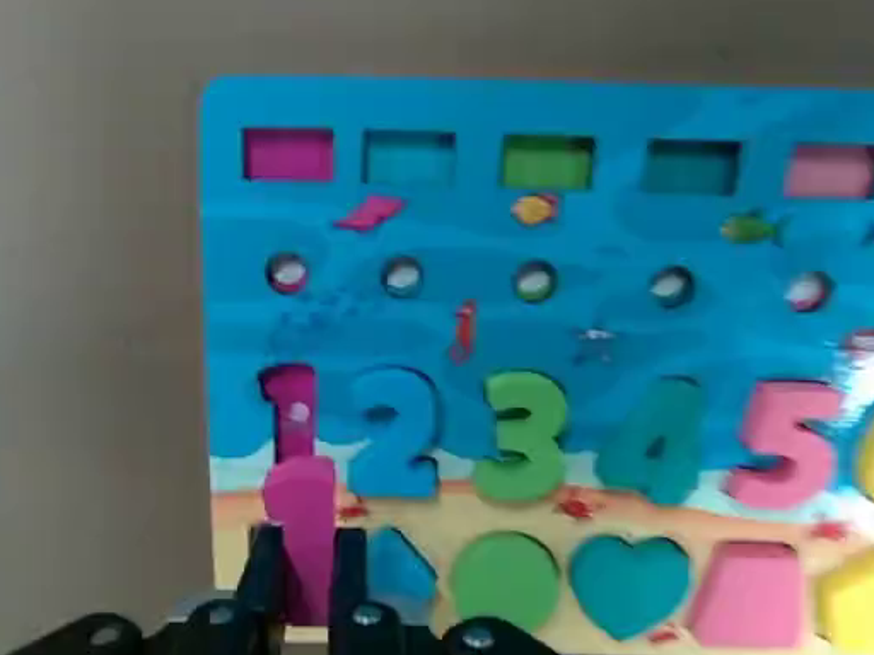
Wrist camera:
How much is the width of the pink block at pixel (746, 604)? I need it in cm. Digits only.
3.2
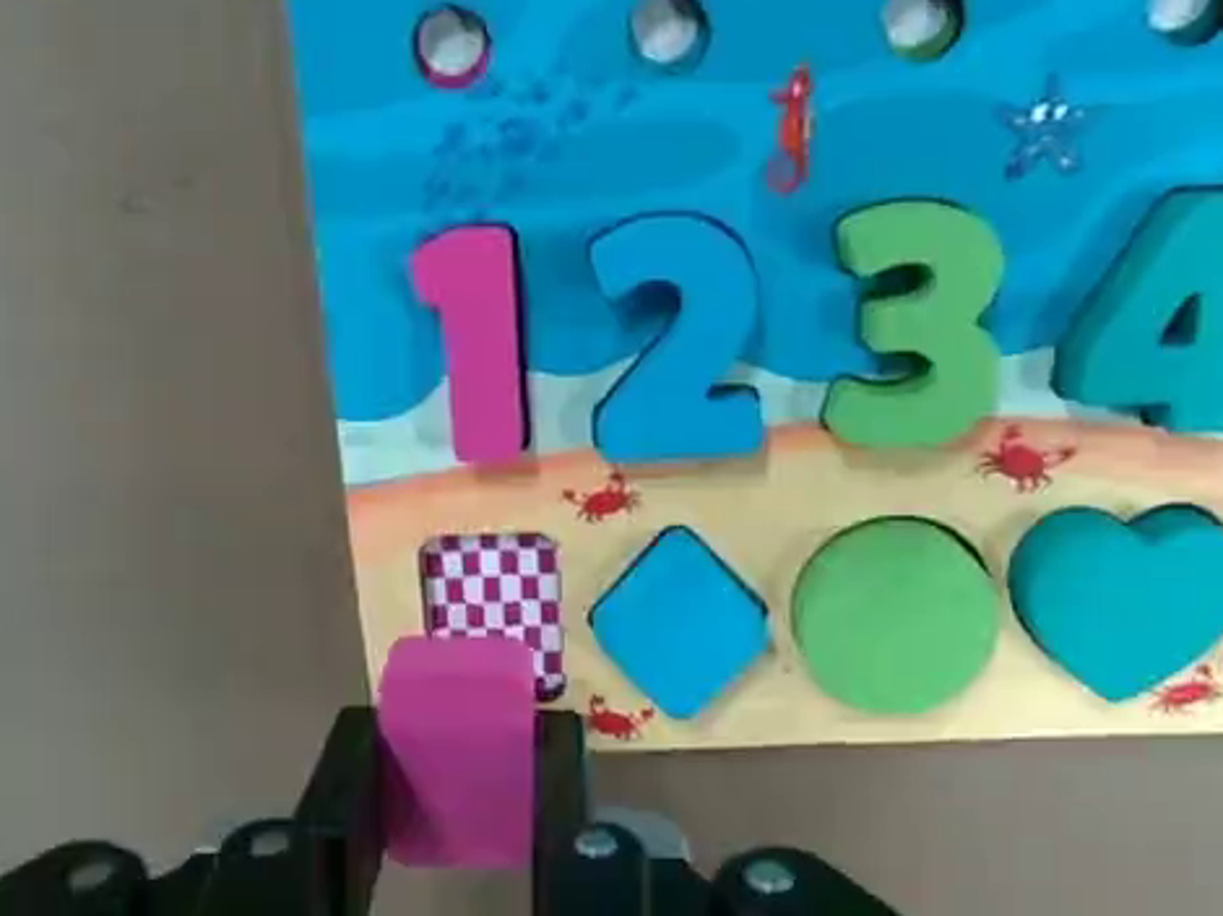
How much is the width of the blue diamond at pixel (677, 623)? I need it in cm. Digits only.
2.6
